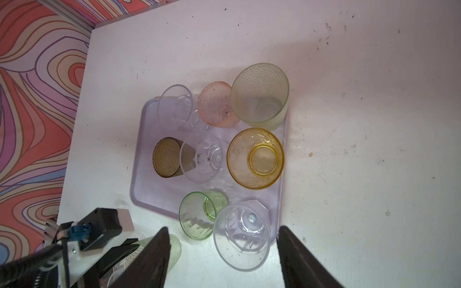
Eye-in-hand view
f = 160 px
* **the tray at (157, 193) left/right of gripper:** left
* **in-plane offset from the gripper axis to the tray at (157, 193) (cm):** left: 15.6, down: 20.2
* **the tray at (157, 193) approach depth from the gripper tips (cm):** 25.1
